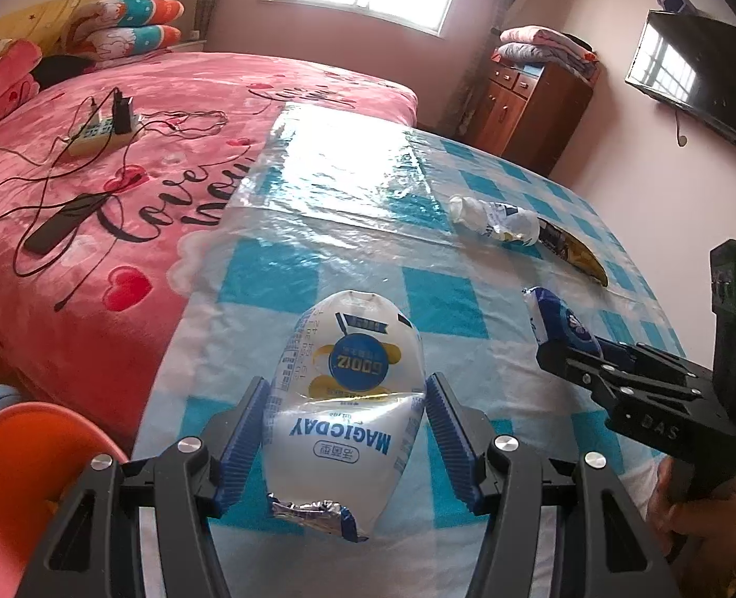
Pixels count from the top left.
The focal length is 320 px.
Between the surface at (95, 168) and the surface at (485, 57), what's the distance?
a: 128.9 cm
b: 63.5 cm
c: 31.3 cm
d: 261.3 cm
d
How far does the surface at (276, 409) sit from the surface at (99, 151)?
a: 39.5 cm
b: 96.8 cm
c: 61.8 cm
c
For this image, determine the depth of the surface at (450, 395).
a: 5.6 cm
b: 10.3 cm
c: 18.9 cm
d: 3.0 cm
b
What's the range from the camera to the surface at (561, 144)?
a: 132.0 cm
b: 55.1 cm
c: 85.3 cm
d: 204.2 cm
a
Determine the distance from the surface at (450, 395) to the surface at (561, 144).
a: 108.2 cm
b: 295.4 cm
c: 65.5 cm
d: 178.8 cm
d
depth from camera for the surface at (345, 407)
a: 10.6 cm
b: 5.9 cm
a
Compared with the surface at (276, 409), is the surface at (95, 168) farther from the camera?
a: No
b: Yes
b
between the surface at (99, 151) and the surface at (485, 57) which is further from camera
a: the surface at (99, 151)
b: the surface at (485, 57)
b
